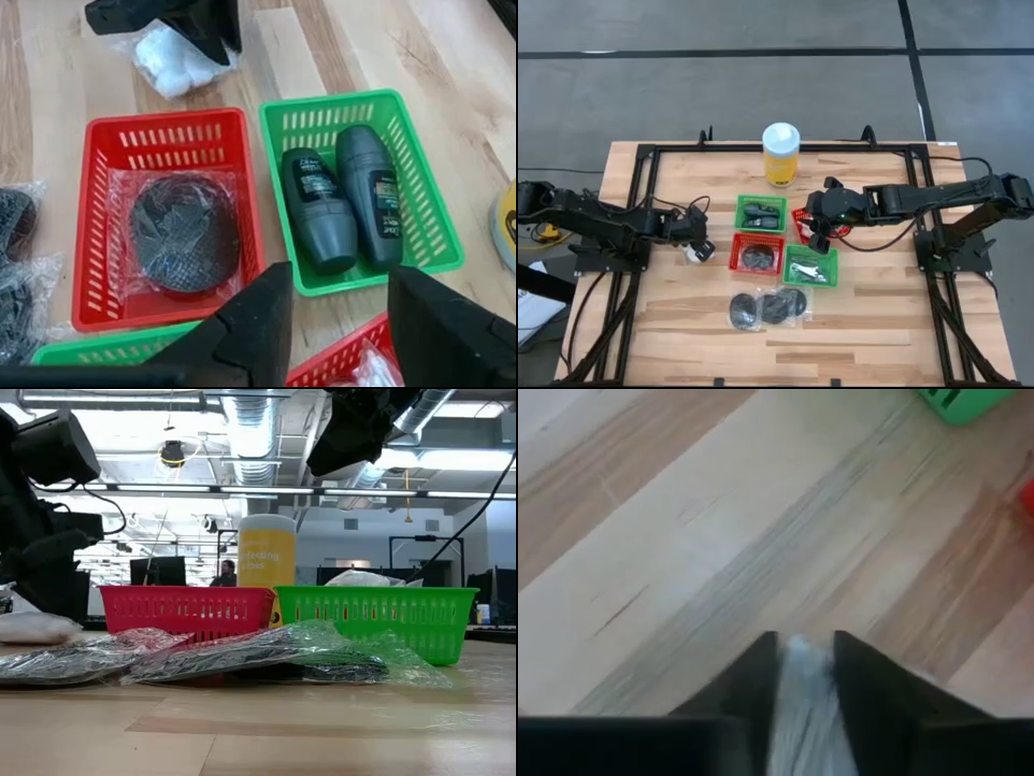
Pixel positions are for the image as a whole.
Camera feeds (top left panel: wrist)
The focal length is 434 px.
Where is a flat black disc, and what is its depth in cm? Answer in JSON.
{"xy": [182, 234], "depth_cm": 30.5}
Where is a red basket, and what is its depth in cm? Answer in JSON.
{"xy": [331, 360], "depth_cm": 24.9}
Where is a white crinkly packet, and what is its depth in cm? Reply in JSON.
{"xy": [173, 62], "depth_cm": 38.0}
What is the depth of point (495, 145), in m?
0.400
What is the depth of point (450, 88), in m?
0.429
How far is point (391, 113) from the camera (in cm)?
34.6
